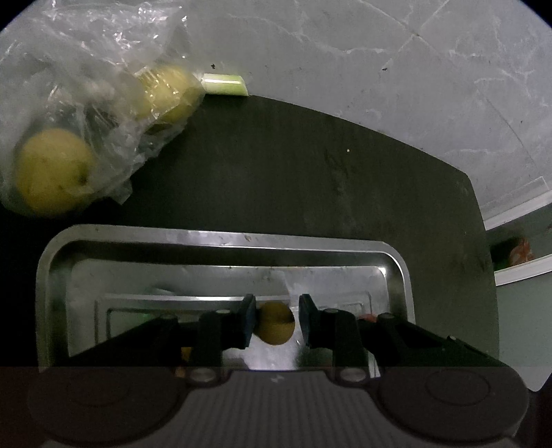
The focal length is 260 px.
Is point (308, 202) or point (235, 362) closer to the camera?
point (235, 362)

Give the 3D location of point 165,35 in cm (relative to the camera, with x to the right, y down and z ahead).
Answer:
(-8.1, -14.1, 12.9)

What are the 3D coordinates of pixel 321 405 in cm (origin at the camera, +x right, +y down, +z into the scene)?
(0.9, 3.7, 4.6)

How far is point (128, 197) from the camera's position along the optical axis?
0.153m

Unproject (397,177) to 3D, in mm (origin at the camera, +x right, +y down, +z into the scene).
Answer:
(140, -64, 274)

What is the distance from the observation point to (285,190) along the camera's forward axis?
204 millimetres

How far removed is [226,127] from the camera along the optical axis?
200mm

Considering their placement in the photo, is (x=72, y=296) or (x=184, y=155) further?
(x=184, y=155)

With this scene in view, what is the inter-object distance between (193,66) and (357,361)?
0.232 metres

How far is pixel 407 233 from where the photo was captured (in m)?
0.252

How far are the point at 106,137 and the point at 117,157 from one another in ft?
0.050

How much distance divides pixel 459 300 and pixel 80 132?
410 mm

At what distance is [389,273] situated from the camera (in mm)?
216

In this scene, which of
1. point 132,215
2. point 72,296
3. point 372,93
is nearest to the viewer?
point 72,296

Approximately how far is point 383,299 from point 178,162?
0.203 m

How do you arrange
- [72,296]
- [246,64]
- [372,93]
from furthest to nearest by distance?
[372,93], [246,64], [72,296]

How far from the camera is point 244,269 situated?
0.172m

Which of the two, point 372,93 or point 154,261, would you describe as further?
point 372,93

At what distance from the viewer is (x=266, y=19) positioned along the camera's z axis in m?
0.145

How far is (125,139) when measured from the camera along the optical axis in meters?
0.123

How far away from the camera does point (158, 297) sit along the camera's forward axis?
14.4 cm

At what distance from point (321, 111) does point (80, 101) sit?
0.229 metres

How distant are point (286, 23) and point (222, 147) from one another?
11.5cm
